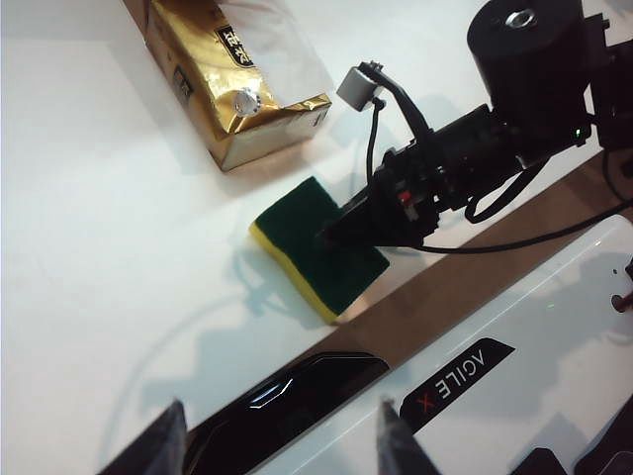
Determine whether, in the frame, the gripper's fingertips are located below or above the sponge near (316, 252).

Below.

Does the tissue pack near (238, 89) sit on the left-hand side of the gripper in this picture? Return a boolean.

True

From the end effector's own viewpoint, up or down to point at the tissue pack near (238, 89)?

Up.

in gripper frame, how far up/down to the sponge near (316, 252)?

Down by 107 millimetres.

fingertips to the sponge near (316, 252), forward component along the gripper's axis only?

248 millimetres.

